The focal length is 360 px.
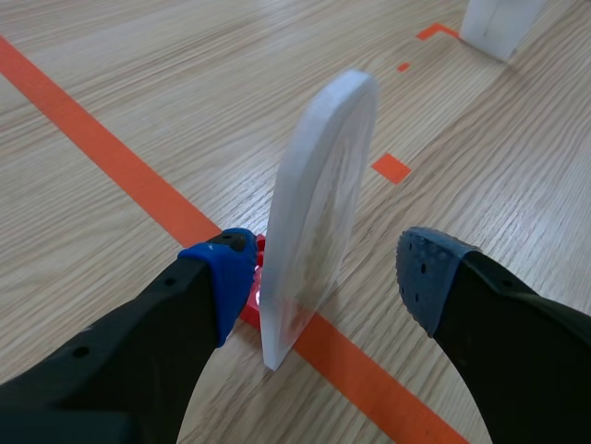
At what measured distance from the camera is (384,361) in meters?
0.159

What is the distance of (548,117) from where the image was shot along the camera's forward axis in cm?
28.0

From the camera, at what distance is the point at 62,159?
0.202 m

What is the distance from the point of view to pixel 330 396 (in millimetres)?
148

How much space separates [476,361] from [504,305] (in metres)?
0.023

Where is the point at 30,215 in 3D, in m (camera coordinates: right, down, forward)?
(-0.134, -0.007, 0.179)

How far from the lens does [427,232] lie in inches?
4.99

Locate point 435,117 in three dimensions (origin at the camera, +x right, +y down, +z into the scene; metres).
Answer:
(0.100, -0.082, 0.264)

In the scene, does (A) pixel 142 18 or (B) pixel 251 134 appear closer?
(B) pixel 251 134

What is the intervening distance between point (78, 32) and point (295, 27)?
0.566ft

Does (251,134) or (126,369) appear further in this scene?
(251,134)

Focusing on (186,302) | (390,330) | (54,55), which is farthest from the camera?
(54,55)

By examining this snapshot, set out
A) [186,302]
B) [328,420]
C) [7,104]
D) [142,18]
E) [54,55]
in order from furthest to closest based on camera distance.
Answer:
[142,18], [54,55], [7,104], [328,420], [186,302]

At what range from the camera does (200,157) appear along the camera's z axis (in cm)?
21.4

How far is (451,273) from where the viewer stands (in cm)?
10.9

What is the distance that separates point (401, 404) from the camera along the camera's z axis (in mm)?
149

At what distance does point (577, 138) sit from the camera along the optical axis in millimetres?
269

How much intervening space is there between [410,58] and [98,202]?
26.7 centimetres

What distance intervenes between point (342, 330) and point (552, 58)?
0.345 metres

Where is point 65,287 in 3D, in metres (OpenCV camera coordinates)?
(-0.105, 0.026, 0.161)

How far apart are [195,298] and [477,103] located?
0.898 feet

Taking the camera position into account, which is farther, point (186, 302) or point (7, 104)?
point (7, 104)

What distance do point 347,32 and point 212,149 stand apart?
7.36 inches
